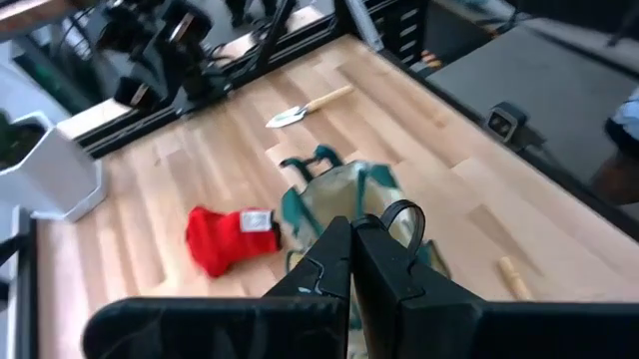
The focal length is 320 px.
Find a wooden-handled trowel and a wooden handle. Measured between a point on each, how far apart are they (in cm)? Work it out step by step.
Wooden-handled trowel: at (294, 114), depth ≈ 62.6 cm
Wooden handle: at (318, 103), depth ≈ 62.8 cm
Gap across the image ≈ 5.1 cm
Depth gap = 62.8 - 62.6 = 0.2 cm
Total distance = sqrt(gap across the image^2 + depth gap^2) = sqrt(5.1^2 + 0.2^2) = 5.1 cm
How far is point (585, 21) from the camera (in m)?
1.914
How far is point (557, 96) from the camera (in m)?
1.703
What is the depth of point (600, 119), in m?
1.576
